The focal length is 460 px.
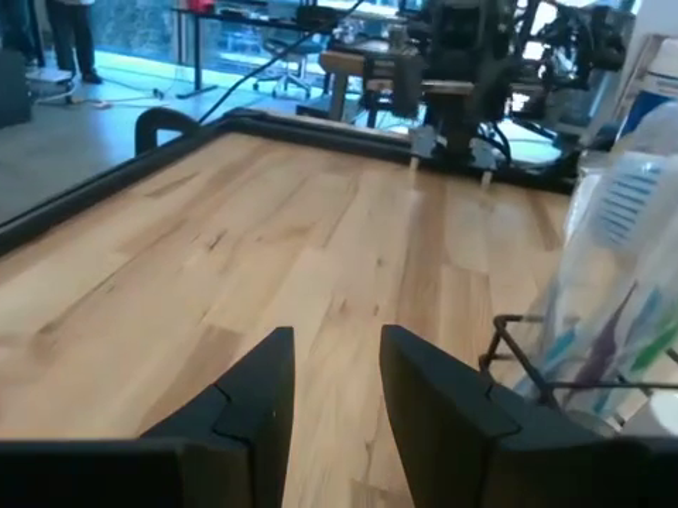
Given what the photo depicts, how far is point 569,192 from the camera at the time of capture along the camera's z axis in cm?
69.0

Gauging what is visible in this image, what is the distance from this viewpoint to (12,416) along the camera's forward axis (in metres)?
0.23

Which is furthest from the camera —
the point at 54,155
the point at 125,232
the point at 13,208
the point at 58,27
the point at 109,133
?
the point at 58,27

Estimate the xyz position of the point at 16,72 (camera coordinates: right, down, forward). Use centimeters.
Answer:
(-239.8, -135.2, 319.0)

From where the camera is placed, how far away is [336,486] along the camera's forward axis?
232mm

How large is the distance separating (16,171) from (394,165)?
276.8 cm

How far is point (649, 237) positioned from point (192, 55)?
5.40 meters

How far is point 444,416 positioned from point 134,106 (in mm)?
4597

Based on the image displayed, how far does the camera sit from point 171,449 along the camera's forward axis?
0.03 m

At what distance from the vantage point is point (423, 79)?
0.46 m

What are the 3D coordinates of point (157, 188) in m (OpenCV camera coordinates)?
(-0.211, -0.076, 0.515)

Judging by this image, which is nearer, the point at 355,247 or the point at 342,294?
the point at 342,294

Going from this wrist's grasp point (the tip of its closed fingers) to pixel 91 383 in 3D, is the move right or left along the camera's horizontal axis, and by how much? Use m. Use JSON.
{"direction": "left", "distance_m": 0.149}

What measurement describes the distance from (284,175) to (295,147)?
130mm

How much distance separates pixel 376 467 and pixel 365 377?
0.220 ft

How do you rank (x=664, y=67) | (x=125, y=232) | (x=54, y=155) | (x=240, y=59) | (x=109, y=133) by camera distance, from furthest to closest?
1. (x=240, y=59)
2. (x=109, y=133)
3. (x=54, y=155)
4. (x=664, y=67)
5. (x=125, y=232)

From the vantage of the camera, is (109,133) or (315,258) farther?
(109,133)

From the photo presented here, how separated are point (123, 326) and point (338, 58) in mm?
1857

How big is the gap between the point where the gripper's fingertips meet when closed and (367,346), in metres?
0.23

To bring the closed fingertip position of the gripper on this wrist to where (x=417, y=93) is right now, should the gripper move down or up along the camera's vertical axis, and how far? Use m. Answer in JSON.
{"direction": "up", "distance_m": 0.177}

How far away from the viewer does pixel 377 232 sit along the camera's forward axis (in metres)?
0.50

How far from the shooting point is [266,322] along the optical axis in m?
0.34

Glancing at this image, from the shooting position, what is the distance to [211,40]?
4754 millimetres

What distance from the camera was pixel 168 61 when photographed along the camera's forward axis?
4.86 m

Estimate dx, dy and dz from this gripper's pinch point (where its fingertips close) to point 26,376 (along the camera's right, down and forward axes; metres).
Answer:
(-0.188, 0.053, 0.146)

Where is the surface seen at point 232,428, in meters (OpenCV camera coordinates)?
(-0.014, 0.023, 0.059)

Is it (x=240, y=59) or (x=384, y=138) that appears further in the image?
(x=240, y=59)
